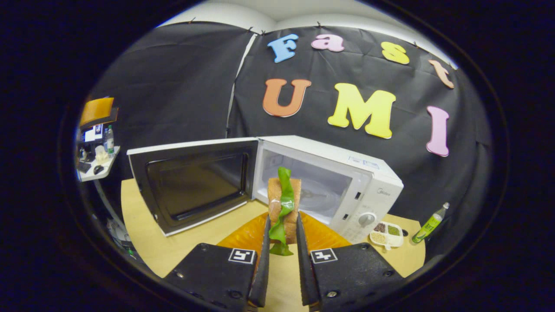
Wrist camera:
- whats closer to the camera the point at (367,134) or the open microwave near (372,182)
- The open microwave near (372,182) is nearer.
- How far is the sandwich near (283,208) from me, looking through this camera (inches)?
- 4.8 in or so.
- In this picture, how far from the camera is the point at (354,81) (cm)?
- That's 57.0 cm.
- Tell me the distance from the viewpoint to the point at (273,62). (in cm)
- 74.4 cm or so.
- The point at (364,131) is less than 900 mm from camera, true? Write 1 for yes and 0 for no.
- 1
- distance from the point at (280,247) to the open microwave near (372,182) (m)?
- Around 0.254 m, point to point.
